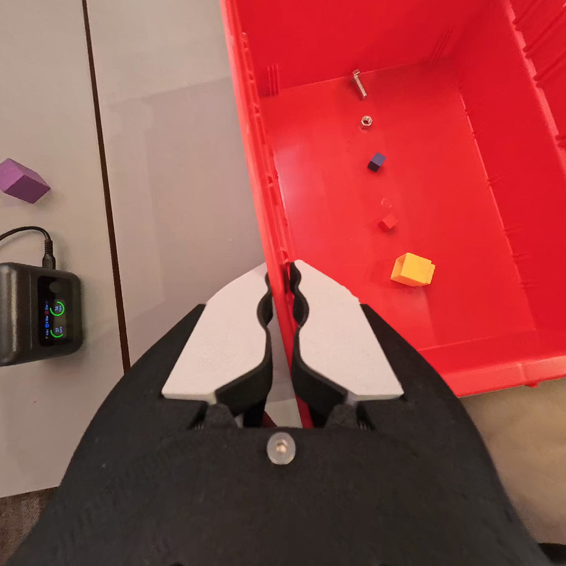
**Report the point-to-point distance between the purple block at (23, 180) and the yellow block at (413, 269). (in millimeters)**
354

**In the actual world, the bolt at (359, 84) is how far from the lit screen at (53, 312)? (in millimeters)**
330

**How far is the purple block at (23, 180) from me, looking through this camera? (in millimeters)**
219

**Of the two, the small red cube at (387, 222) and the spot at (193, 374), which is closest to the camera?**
spot at (193, 374)

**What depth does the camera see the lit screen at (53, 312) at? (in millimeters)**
195

